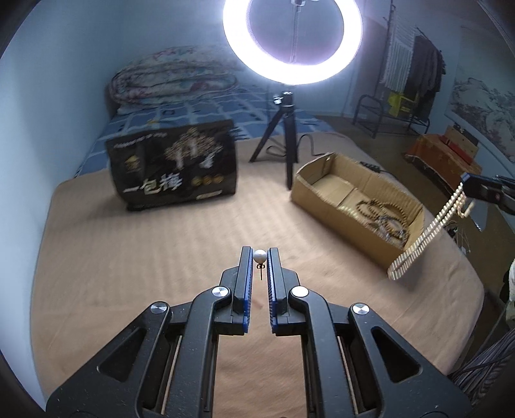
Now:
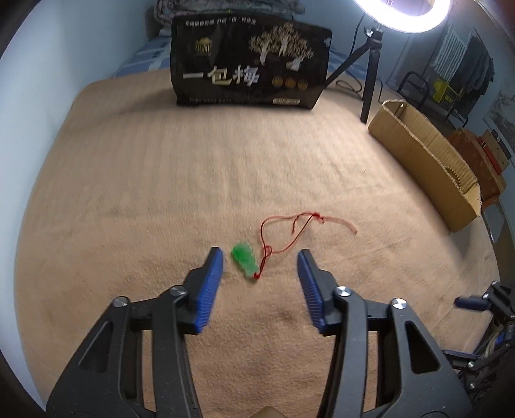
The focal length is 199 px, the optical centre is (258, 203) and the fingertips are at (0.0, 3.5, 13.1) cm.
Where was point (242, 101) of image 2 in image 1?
[174, 202]
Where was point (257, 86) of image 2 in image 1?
[182, 188]
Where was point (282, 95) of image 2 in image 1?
[204, 191]
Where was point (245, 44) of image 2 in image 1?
[163, 156]
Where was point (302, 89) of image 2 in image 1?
[218, 182]
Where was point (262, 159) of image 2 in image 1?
[186, 257]
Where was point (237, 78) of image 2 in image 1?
[164, 186]
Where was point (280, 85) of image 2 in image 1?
[199, 184]
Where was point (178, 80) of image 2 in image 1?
[121, 193]
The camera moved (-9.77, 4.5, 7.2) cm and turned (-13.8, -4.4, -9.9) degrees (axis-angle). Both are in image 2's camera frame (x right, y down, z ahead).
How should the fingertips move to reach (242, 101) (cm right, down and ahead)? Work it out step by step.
Match in image 1: (174, 202)
Lens distortion: too large to triangulate
Estimated depth: about 27.7 cm
Right of the camera: about -2.4 cm
Down from the camera: about -15.7 cm
From the fingertips = (right, down, depth) - fingertips = (-2.4, -15.7, 27.7) - (0.0, 3.5, 13.1) = (-2.4, -19.2, 14.6) cm
Between the fingers? no
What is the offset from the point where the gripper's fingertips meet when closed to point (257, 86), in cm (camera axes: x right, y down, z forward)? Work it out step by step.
Match in image 1: (182, 188)
Lens distortion: too large to triangulate
Estimated depth: about 26.1 cm
Right of the camera: about -0.2 cm
Down from the camera: about -17.5 cm
From the fingertips = (right, down, depth) - fingertips = (-0.2, -17.5, 26.1) - (0.0, 3.5, 13.1) = (-0.2, -21.0, 13.0) cm
Between the fingers? no
